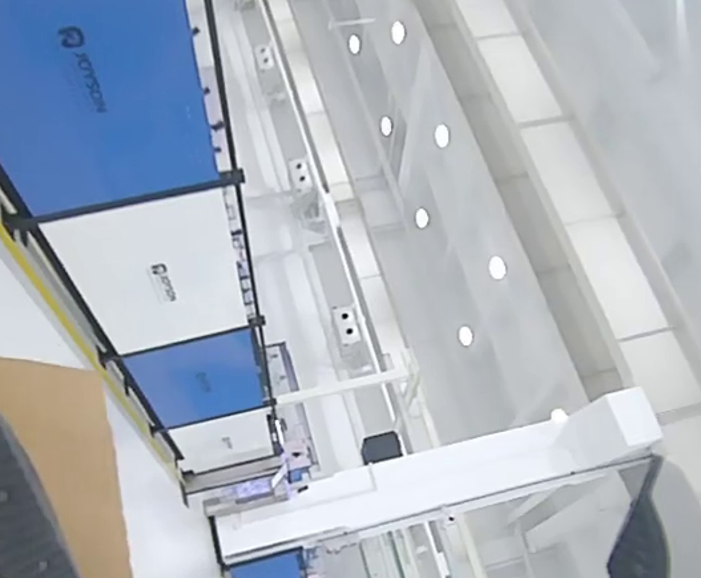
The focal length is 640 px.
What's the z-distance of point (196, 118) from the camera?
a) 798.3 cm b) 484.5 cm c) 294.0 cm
c
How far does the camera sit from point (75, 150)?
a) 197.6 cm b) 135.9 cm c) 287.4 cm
c
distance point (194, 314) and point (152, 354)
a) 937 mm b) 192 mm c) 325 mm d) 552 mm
d
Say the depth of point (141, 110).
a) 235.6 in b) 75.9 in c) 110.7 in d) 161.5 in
c
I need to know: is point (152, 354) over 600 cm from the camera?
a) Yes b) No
b
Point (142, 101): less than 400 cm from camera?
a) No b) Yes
b
